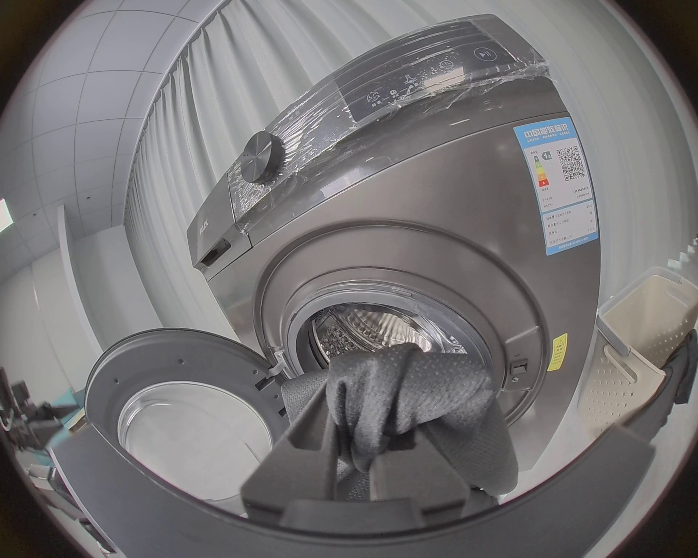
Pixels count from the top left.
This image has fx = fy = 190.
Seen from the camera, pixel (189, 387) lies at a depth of 9.1 in.
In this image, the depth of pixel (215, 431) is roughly 9.5 in.
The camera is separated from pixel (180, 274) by 55.9 in.
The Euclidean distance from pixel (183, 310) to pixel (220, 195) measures 88.0 in.
